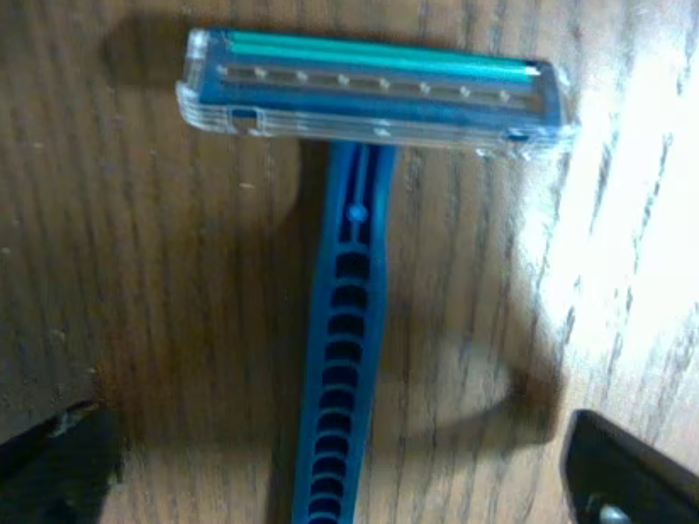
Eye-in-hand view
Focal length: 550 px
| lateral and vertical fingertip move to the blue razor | Right by 1 centimetre, then up by 6 centimetres |
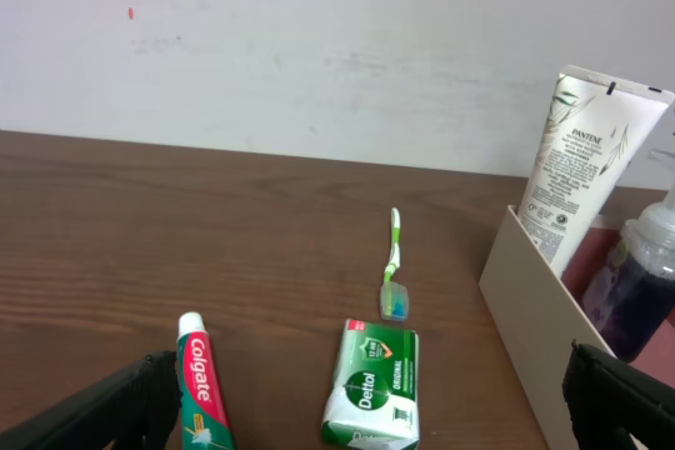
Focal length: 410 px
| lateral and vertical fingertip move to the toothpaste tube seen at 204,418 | Left by 9 centimetres, then down by 13 centimetres |
